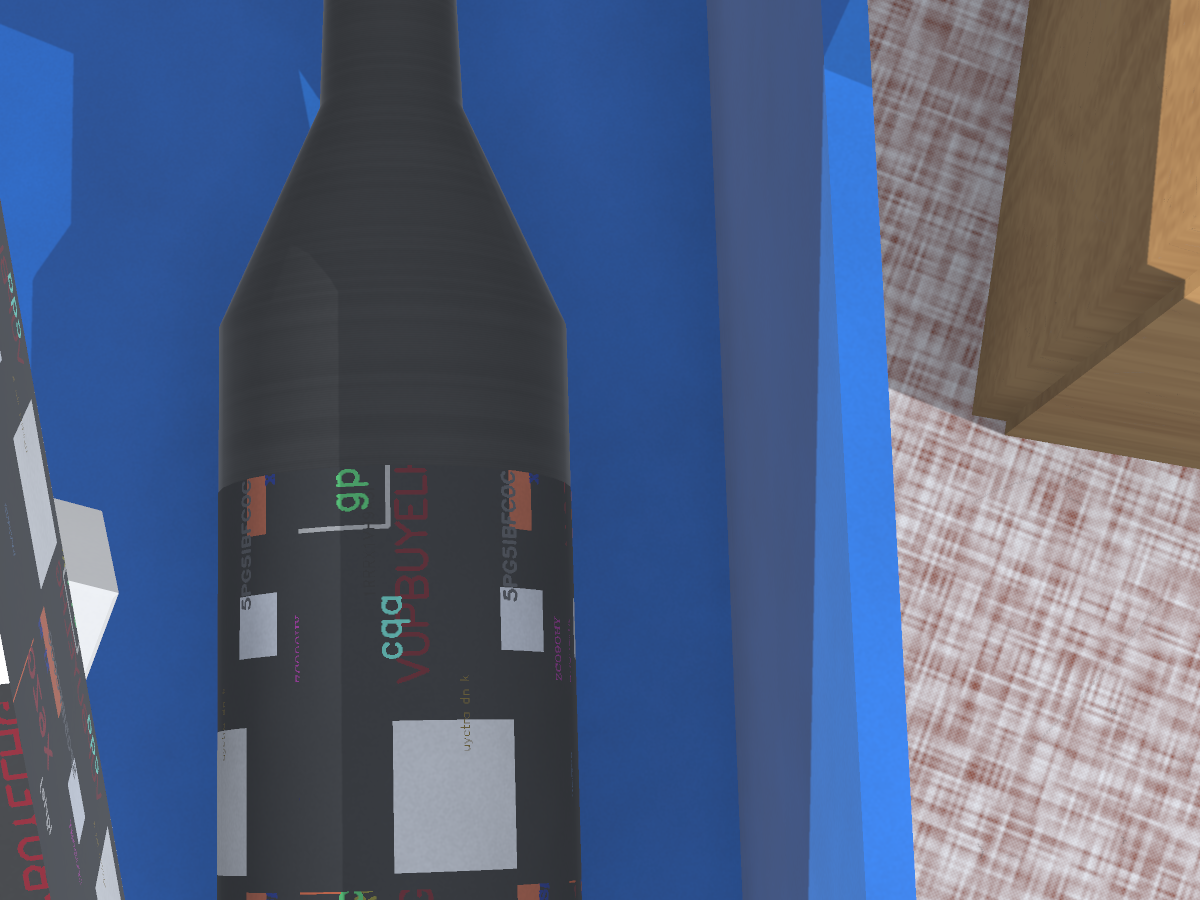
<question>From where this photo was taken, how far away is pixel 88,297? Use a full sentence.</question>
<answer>The distance from the camera to pixel 88,297 is 19.3 inches.</answer>
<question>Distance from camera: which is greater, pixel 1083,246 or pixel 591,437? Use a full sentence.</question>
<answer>In terms of distance to the camera, between pixel 1083,246 and pixel 591,437 the larger belongs to pixel 591,437.</answer>
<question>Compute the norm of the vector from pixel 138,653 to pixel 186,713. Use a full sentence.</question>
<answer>Taking depth into account, pixel 138,653 and pixel 186,713 are 0.7 inches apart.</answer>
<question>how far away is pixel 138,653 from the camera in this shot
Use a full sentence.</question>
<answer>Measured from the camera, pixel 138,653 is 18.8 inches away.</answer>
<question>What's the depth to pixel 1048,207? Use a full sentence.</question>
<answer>The distance from the camera to pixel 1048,207 is 17.8 inches.</answer>
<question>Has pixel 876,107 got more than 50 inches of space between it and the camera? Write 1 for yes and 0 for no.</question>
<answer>0</answer>
